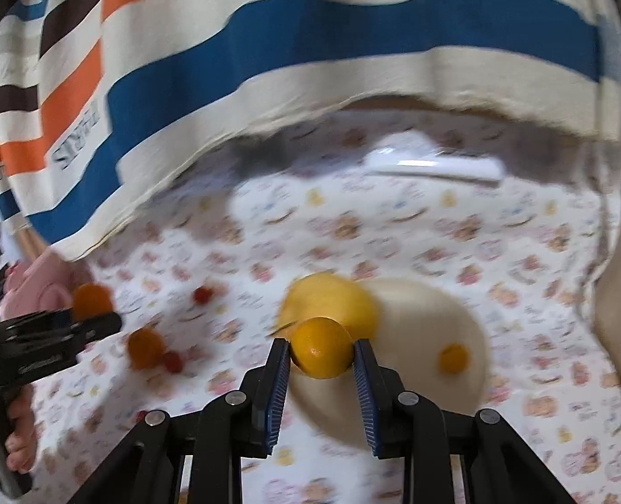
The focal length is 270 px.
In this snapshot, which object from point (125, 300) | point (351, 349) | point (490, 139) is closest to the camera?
point (351, 349)

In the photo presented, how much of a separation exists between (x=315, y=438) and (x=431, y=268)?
22.6 centimetres

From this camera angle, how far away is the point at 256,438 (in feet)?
0.210

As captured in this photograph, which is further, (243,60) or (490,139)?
(490,139)

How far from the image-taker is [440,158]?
228 mm

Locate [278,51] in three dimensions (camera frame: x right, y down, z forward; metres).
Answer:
(-0.025, -0.147, 0.159)

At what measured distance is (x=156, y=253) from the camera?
0.362m

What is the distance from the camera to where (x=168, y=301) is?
1.209ft

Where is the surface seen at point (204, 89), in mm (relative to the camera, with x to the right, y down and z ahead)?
(-98, -151, 205)

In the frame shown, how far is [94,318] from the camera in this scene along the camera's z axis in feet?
0.525

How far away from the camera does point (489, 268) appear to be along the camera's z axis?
281mm

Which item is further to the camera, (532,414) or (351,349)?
(532,414)

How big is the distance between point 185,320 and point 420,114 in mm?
421

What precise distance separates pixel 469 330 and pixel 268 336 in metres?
0.212

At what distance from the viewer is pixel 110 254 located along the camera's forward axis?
0.374 meters

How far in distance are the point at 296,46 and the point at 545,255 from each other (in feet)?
1.107

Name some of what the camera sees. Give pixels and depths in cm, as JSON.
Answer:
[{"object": "small glossy yellow fruit", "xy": [320, 347], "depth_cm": 11.0}]

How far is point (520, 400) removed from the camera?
16.6cm
